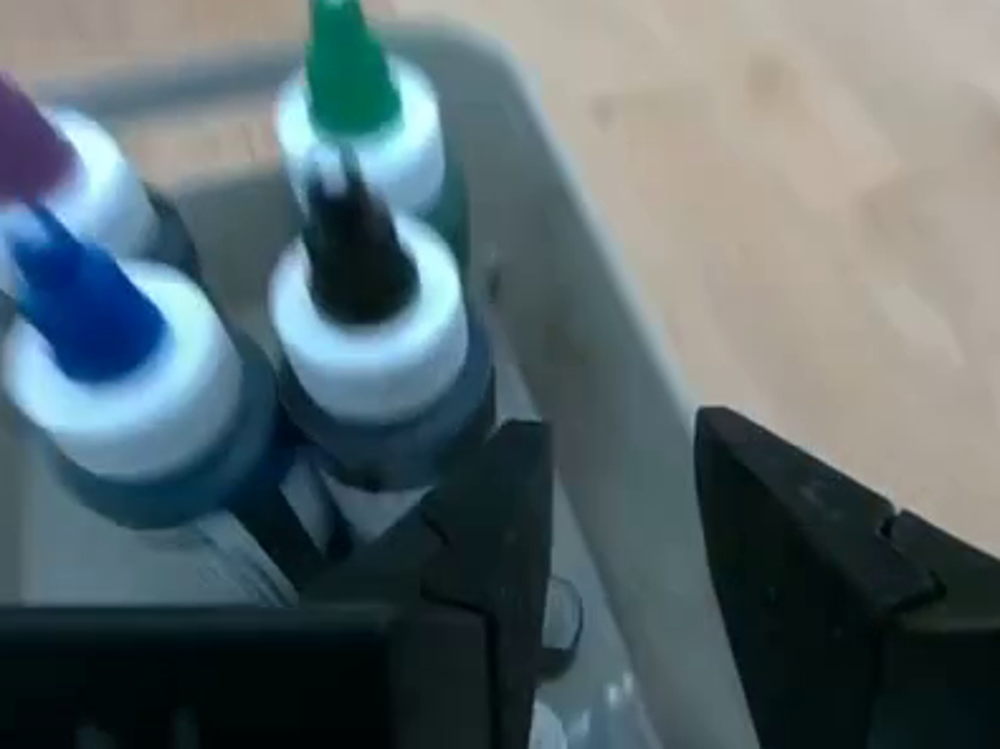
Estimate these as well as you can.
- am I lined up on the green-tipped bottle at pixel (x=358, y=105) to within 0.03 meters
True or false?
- false
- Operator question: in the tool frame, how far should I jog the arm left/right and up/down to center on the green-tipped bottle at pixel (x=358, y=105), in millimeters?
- 39 millimeters left / 39 millimeters up
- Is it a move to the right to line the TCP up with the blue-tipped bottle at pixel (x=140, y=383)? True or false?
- false
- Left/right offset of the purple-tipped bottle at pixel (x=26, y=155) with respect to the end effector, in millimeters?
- 84 millimeters left
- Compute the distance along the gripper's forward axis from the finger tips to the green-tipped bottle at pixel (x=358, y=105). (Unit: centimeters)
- 3.1 centimeters
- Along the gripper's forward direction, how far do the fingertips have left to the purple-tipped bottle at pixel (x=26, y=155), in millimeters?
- 20 millimeters
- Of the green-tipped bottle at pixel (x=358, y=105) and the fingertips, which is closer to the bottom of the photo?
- the fingertips
